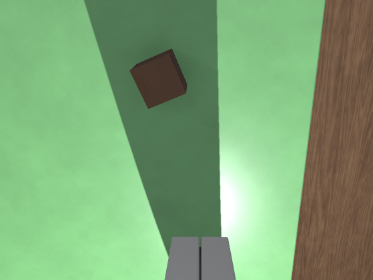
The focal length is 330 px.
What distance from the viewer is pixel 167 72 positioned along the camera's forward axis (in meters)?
0.364

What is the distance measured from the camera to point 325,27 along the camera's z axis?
106.3cm

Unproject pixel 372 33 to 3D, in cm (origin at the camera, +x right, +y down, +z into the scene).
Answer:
(60.1, -34.5, 106.4)

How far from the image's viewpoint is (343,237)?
4.475 ft

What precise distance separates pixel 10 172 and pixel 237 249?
13.81 inches

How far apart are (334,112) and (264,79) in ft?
2.852

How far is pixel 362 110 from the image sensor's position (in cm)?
116.0

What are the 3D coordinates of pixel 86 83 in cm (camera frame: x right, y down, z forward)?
(-12.6, -7.0, 42.0)

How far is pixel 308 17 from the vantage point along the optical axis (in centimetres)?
38.2

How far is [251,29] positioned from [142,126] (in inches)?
7.14

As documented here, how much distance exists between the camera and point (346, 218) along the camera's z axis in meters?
1.329

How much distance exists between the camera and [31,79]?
1.379 feet

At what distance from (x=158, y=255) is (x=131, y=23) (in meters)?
0.343

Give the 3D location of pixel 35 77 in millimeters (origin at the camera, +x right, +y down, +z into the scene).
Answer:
(-189, -78, 419)

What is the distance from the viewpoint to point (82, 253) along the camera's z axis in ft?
1.709

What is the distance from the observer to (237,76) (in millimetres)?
410

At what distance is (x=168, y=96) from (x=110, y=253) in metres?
0.287
